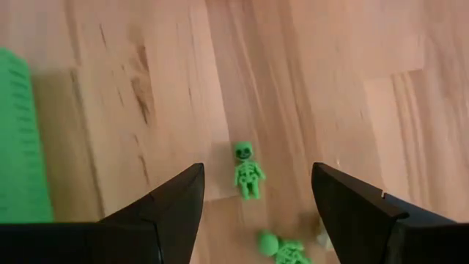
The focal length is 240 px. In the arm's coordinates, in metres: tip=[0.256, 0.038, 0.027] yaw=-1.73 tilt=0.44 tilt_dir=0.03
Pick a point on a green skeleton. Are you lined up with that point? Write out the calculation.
Green skeleton: pixel (248, 170)
Spot straight below the gripper: (261, 166)
Offset right in the picture ≈ -0.008 m
Offset up in the picture ≈ -0.001 m
Picture right, in the arm's axes = (cos(yaw), sin(yaw)) = (cos(-1.73), sin(-1.73)) = (-0.159, -0.987)
Picture up, in the arm's axes = (-sin(yaw), cos(yaw)) = (0.987, -0.159)
Move = offset right × picture right + offset up × picture up = -0.008 × (-0.159, -0.987) + (-0.001) × (0.987, -0.159) = (0.000, 0.008) m
New position = tip + move = (0.256, 0.038) + (0.000, 0.008) = (0.256, 0.046) m
Length of the move = √(0.000² + 0.008²) = 0.008 m
Lined up (within 0.02 m)? 0.008 < 0.02, so yes
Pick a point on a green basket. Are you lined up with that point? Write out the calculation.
Green basket: pixel (17, 139)
Spot straight below the gripper: (261, 166)
Offset right in the picture ≈ -0.141 m
Offset up in the picture ≈ 0.016 m
Picture right, in the arm's axes = (cos(yaw), sin(yaw)) = (cos(-1.73), sin(-1.73)) = (-0.159, -0.987)
Picture up, in the arm's axes = (-sin(yaw), cos(yaw)) = (0.987, -0.159)
Move = offset right × picture right + offset up × picture up = -0.141 × (-0.159, -0.987) + 0.016 × (0.987, -0.159) = (0.038, 0.137) m
New position = tip + move = (0.256, 0.038) + (0.038, 0.137) = (0.294, 0.175) m
Length of the move = √(0.038² + 0.137²) = 0.142 m
Lined up (within 0.02 m)? 0.142 ≥ 0.02, so no
